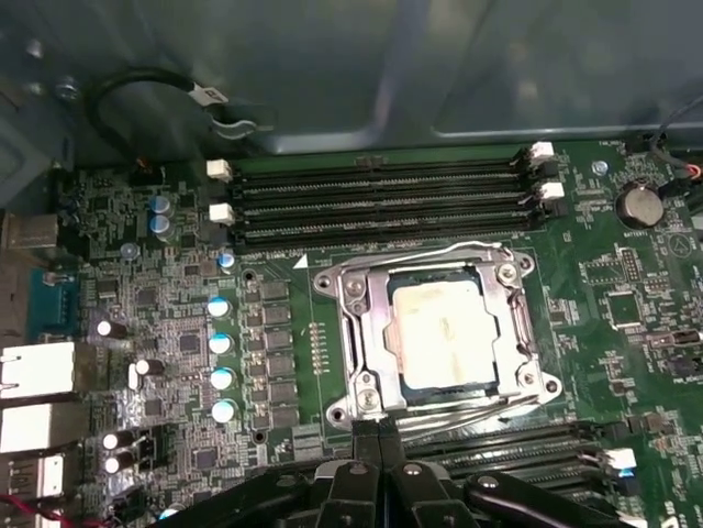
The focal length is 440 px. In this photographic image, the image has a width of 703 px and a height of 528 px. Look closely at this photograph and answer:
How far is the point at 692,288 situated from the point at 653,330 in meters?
0.03

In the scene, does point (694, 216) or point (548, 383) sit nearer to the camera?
point (548, 383)

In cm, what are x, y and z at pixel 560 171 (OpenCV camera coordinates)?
(10.7, -4.9, 21.9)

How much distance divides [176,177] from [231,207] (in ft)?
0.12

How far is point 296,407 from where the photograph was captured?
0.17 metres

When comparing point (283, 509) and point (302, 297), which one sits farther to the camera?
point (302, 297)

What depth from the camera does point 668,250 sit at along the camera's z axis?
214 millimetres

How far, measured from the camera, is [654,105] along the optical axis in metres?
0.20

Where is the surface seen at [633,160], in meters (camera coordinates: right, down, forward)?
(0.148, -0.057, 0.225)

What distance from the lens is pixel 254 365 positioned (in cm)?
17.9

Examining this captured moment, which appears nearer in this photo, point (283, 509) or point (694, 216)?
point (283, 509)

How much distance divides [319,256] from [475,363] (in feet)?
0.27

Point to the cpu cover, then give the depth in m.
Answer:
(372,331), 0.183 m

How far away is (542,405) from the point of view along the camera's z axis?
0.19 m

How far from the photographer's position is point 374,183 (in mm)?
205

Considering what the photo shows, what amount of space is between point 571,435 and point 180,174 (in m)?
0.20

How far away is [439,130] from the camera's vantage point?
0.20 m

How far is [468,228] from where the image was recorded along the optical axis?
202 mm
